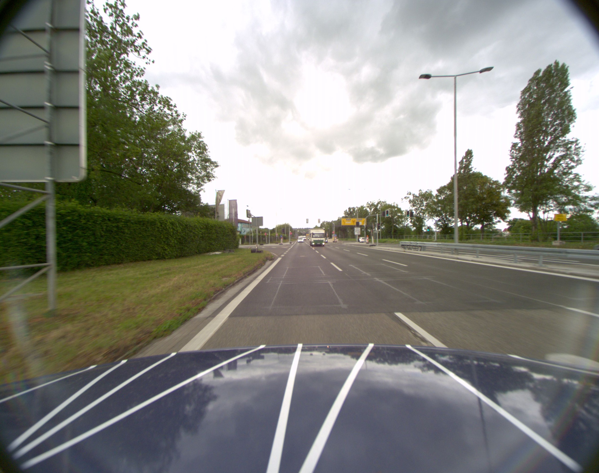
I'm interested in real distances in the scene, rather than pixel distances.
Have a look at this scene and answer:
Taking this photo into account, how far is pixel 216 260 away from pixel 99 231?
5884 millimetres

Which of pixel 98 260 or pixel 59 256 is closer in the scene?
pixel 59 256

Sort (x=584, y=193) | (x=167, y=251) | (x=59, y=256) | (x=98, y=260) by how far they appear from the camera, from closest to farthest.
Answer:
(x=59, y=256)
(x=98, y=260)
(x=167, y=251)
(x=584, y=193)

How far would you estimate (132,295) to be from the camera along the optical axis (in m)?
5.60

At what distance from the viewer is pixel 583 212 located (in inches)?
1080

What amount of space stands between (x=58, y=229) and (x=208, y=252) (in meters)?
11.3

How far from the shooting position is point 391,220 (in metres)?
78.1

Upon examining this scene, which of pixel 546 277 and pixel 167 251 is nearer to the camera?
pixel 546 277

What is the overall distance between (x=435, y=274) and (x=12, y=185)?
11866 mm

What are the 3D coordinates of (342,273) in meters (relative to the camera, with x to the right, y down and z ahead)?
(1.90, 1.56, 9.49)

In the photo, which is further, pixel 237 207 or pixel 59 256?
pixel 237 207

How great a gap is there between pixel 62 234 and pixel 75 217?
775 millimetres

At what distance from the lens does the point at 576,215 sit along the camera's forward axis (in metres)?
27.2

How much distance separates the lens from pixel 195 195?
31681 mm

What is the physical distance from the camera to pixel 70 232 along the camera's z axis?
27.1ft

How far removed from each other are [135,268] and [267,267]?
6.50m

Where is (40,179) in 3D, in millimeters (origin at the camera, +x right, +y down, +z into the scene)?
(-4437, -1018, 3581)

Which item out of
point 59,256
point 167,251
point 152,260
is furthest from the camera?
point 167,251

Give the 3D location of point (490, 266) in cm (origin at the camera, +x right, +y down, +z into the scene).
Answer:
(897, 129, 996)

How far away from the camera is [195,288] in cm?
666

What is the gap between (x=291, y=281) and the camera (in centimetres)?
804

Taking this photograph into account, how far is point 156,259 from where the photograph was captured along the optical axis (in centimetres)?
1243

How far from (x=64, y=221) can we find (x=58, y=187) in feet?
21.3
